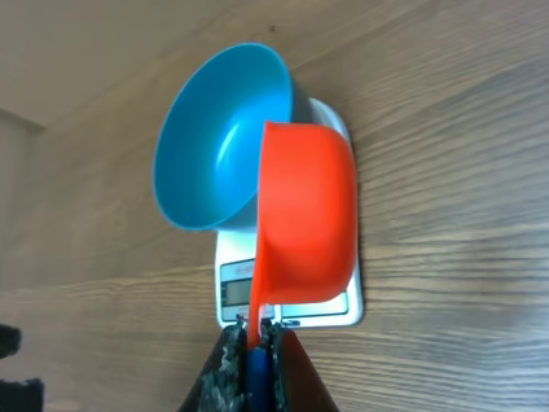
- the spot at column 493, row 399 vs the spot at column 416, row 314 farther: The spot at column 416, row 314
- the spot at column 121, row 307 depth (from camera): 21.6 in
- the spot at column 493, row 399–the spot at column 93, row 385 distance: 18.7 in
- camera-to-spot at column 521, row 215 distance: 11.1 in
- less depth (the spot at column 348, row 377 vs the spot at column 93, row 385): The spot at column 348, row 377
